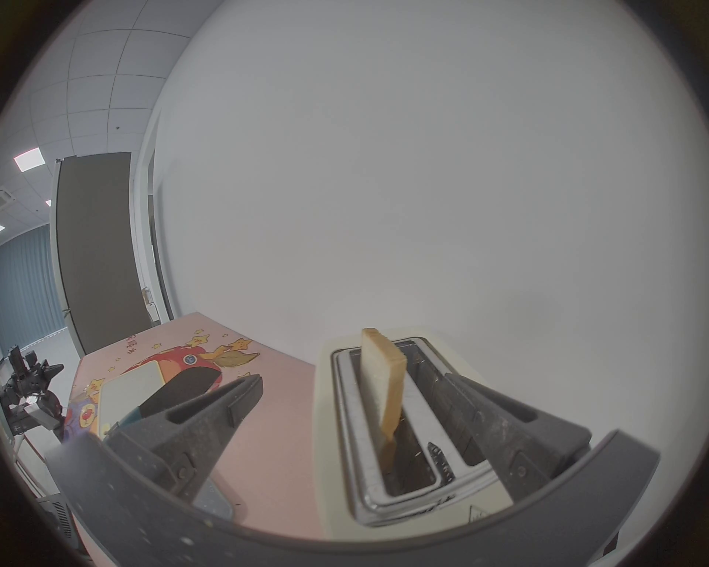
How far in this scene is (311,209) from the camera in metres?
0.293

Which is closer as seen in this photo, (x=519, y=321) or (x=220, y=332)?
(x=519, y=321)

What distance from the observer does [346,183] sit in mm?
254

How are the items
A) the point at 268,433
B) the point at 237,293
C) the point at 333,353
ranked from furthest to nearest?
the point at 237,293, the point at 268,433, the point at 333,353

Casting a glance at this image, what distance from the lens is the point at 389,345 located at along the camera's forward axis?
0.134 m

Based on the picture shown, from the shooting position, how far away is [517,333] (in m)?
0.188

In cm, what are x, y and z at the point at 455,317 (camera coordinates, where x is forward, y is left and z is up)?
(22.4, -12.9, -4.3)

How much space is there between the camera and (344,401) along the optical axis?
4.65 inches

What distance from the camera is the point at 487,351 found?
0.695 ft

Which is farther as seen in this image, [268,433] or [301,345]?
[301,345]

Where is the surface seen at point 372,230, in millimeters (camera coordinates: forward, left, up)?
(253, -25, 72)

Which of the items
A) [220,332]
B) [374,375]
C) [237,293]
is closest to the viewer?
[374,375]

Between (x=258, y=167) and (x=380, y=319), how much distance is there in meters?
0.379

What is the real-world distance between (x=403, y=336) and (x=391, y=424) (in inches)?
4.20

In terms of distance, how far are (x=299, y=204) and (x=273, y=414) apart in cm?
35.3

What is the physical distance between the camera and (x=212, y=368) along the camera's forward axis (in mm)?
371

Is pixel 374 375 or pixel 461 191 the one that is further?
pixel 461 191

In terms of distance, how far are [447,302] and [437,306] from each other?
0.013 meters

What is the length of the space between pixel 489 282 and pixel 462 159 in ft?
0.478

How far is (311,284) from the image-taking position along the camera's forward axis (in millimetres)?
330

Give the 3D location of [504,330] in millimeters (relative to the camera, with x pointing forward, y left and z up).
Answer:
(196, -185, -58)

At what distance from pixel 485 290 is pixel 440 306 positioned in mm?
58

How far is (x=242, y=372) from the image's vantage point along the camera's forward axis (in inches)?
14.36
